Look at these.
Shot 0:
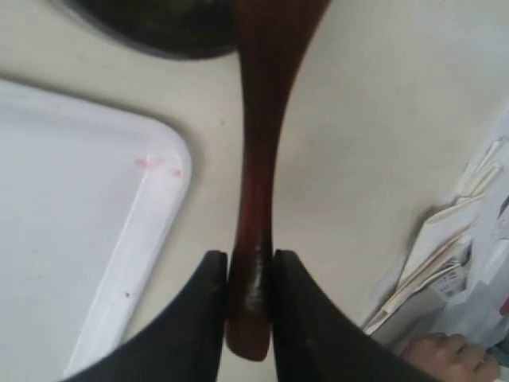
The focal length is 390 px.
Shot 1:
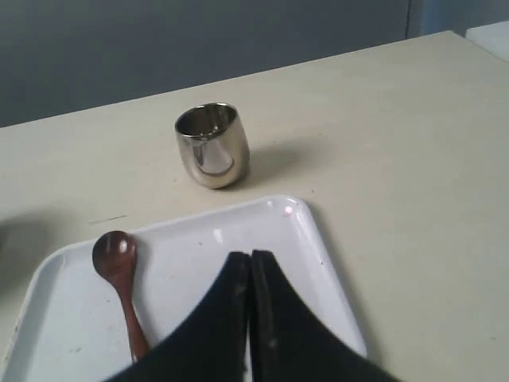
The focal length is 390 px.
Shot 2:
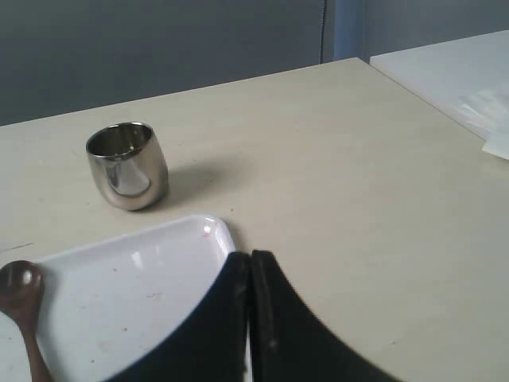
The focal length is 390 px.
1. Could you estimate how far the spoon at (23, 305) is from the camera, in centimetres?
31.8 cm from the camera.
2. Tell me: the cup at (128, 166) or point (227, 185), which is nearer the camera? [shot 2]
The cup at (128, 166) is the nearer one.
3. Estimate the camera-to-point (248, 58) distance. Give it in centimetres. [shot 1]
78.9 cm from the camera.
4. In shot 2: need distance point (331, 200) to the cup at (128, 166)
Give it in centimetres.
Roughly 20.0 cm.
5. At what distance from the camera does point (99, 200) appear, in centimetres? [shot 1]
Close to 45.0 cm.
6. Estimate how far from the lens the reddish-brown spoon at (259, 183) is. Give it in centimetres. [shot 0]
The camera is 9.7 cm from the reddish-brown spoon at (259, 183).
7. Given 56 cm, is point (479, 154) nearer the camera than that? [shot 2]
Yes
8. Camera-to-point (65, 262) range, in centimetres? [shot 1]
37.5 cm, roughly.
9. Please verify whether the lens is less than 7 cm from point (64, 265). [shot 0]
No
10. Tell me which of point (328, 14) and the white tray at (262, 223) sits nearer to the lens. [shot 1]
The white tray at (262, 223) sits closer.
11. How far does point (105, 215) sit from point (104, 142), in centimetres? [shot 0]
~3.7 cm
